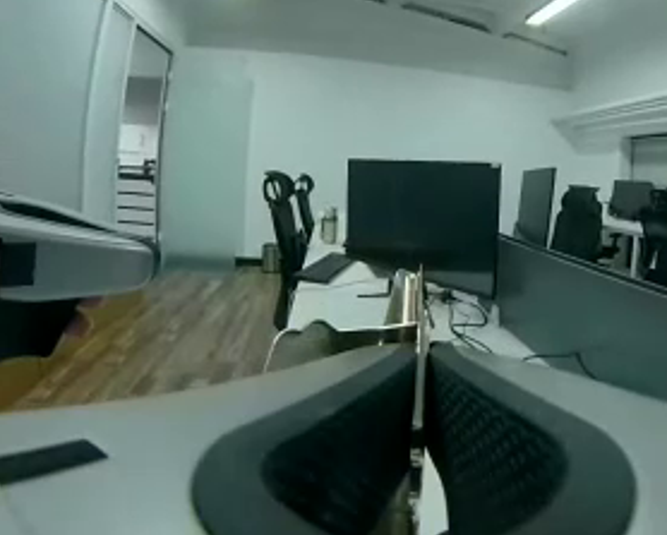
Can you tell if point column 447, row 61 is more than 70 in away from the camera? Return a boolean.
True
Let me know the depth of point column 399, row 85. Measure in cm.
376.8 cm.
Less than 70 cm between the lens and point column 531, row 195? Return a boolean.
False
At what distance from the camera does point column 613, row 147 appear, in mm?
3216 mm.
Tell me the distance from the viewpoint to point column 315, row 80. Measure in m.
3.774 m.
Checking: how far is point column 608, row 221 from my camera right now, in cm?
300.1 cm.
